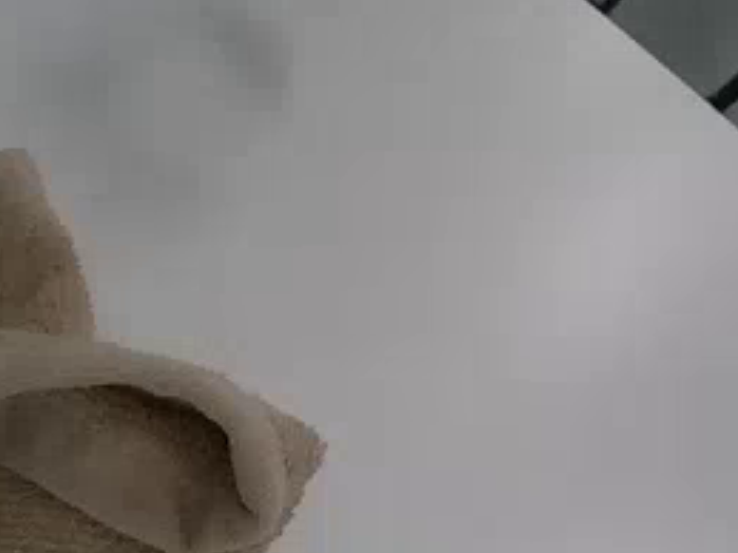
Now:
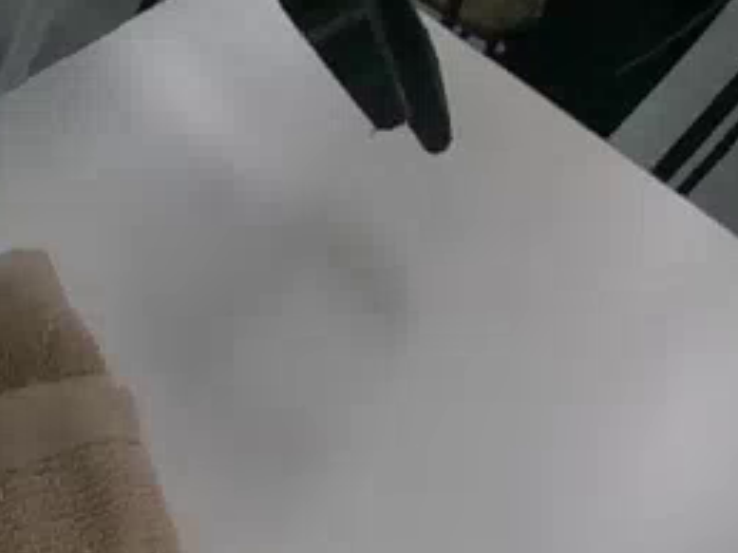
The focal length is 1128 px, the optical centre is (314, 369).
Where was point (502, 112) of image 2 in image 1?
out of view
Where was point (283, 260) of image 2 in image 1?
[168, 32]
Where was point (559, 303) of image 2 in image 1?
[438, 87]
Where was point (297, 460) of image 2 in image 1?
[169, 216]
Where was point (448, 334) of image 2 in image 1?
[325, 111]
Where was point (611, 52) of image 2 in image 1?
out of view
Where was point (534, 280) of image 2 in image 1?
[415, 64]
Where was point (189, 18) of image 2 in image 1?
out of view
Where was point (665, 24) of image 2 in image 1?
out of view
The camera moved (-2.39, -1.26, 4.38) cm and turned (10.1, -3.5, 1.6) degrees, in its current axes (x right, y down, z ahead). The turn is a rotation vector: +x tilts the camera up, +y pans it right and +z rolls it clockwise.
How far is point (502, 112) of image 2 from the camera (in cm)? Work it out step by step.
Match in image 1: out of view, so can't triangulate
Depth by eye ≈ 70.1 cm
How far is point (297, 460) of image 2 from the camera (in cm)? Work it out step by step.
Match in image 1: (169, 216)
Lens distortion: small
Corrected for the turn = (169, 216) rotated by (-10.1, 3.5, -1.6) degrees = (238, 419)
Shift in x = 238 − 297 = -59 px
Pixels from centre = 238 − 314 = -76 px
Depth = (focal length × move right − pixels from centre × move ahead) ÷ shift = (1128 × (-2.39) − (-76) × 4.38) ÷ (-59) = (-2695.92 − (-332.88)) ÷ (-59) = -2363.04 ÷ (-59) = 40.1 cm
